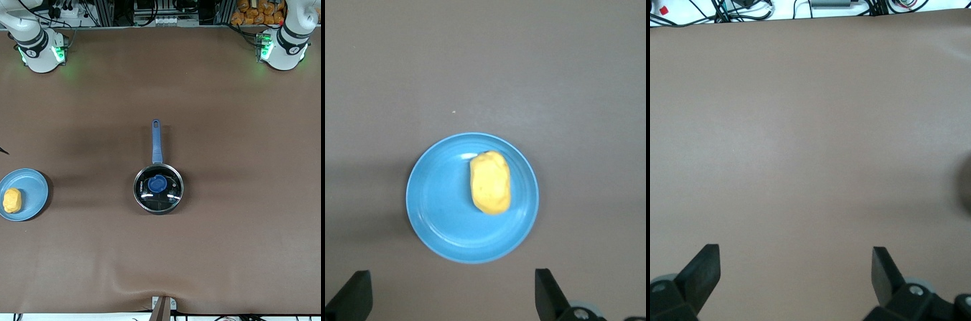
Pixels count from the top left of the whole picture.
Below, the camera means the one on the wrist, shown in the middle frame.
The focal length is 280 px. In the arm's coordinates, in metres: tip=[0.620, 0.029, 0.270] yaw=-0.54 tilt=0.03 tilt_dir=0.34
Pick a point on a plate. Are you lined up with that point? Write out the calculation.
Plate: pixel (445, 208)
Where the gripper would land: (459, 196)
Gap right in the picture ≈ -0.023 m
Gap up in the picture ≈ -0.018 m
Picture right, in the arm's axes = (cos(yaw), sin(yaw)) = (cos(-0.54), sin(-0.54)) = (0.858, -0.514)
Picture up, in the arm's axes = (-sin(yaw), cos(yaw)) = (0.514, 0.858)
Move = gap right * picture right + gap up * picture up = -0.023 * (0.858, -0.514) + (-0.018) * (0.514, 0.858) = (-0.029, -0.004) m
New position = tip + move = (0.620, 0.029) + (-0.029, -0.004) = (0.591, 0.025) m
Distance to move = sqrt((-0.029)^2 + (-0.004)^2) = 0.029 m
Lined up (within 0.02 m)? 0.029 >= 0.02, so no
